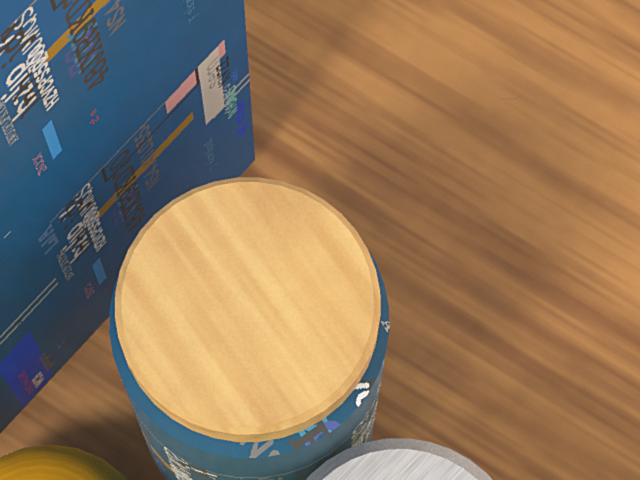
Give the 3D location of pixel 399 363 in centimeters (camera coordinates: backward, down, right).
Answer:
(-70.7, 4.4, 2.8)

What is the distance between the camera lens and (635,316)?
71.3 centimetres

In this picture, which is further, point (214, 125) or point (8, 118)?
point (214, 125)

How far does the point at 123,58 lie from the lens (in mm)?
538

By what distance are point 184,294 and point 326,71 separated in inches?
7.94

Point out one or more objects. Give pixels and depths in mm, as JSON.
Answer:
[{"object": "jar", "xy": [249, 332], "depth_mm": 554}]

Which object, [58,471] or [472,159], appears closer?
[58,471]

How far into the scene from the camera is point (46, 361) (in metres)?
0.683

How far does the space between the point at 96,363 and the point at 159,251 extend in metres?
0.155

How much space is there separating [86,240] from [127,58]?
0.100m

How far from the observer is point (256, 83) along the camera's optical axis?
0.737 metres

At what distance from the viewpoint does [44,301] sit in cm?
63.2

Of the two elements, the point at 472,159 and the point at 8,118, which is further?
the point at 472,159

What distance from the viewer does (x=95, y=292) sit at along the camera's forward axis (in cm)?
67.4

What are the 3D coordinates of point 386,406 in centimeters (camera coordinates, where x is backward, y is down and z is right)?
(-70.3, 5.9, 2.3)

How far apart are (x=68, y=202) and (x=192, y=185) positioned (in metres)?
0.103

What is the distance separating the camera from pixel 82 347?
2.323 feet

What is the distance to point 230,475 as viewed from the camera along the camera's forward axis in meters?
0.595
